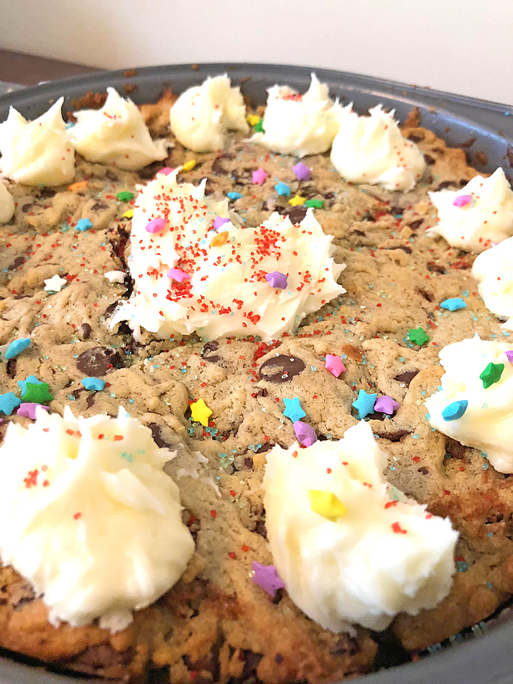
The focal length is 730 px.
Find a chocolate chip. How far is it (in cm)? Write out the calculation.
Pixel: (98, 361)
Edge pixels: (76, 364), (120, 357)
Apparent size = sqrt((120 - 76)**2 + (364 - 357)**2) = 45 px
Actual size ~ 1.1 cm
Depth = focal length * actual size / apparent size = 730 * 1.1 / 45 = 17.8 cm
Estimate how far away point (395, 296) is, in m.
0.189
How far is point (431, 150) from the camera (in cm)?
24.0
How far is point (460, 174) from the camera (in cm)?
23.0
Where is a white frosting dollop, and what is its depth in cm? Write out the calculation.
Pixel: (222, 267)
Edge pixels: (130, 255), (343, 290)
Apparent size = sqrt((343 - 130)**2 + (290 - 255)**2) = 216 px
Actual size ~ 5.4 cm
Depth = focal length * actual size / apparent size = 730 * 5.4 / 216 = 18.3 cm
